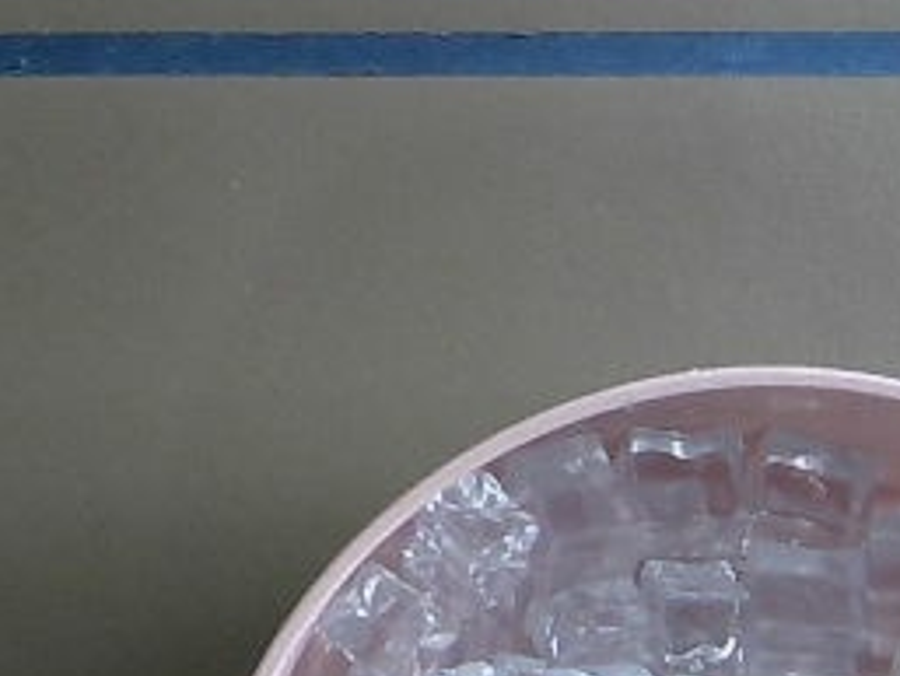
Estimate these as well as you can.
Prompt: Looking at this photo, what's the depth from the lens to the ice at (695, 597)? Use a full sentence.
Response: The distance from the camera to the ice at (695, 597) is 32.5 cm.

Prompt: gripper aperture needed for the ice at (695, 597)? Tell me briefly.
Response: The ice at (695, 597) measures 1.8 cm across.

